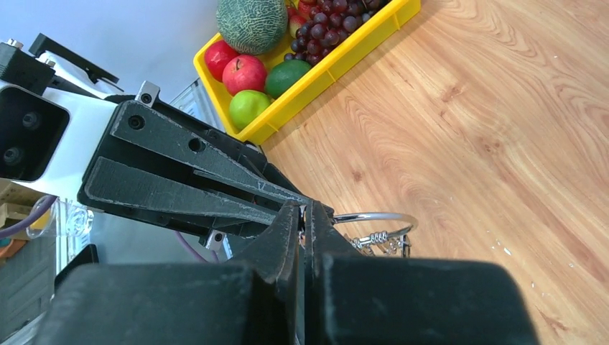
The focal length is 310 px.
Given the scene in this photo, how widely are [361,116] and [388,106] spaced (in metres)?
0.042

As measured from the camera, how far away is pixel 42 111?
148 millimetres

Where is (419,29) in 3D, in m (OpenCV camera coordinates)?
(0.180, -0.215, 0.468)

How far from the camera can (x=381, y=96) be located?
463mm

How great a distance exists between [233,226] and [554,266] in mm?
330

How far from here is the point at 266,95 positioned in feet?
1.695

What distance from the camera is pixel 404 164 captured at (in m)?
0.417

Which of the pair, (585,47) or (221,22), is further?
(221,22)

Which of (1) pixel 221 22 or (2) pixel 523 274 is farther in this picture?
(1) pixel 221 22

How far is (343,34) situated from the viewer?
17.54 inches

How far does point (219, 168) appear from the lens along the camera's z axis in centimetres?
16.6

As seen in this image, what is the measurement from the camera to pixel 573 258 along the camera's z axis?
1.012ft

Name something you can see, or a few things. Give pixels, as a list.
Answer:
- thin silver keyring (376,215)

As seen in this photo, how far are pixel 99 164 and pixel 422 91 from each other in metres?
0.408

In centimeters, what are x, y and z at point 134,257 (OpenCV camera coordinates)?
(-33.0, 17.2, 60.7)

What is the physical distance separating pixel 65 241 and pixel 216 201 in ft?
2.557

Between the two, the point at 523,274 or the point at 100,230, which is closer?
the point at 523,274

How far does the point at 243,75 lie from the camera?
1.695 feet
